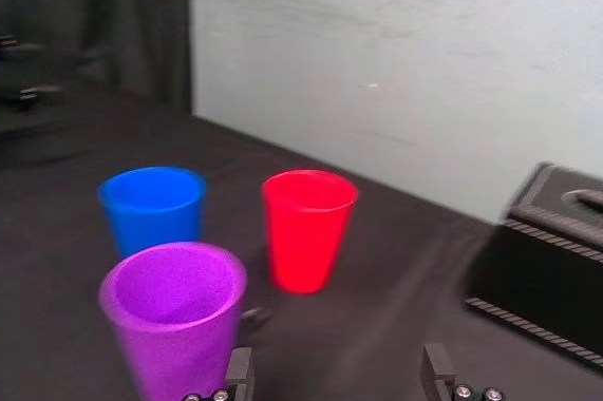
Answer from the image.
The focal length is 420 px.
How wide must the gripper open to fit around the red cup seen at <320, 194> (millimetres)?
That'd be about 56 millimetres.

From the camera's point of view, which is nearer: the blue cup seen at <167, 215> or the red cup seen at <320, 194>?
the blue cup

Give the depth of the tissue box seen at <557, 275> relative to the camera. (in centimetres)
Estimated at 28 centimetres.

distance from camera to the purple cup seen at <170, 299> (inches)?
9 inches, roughly.

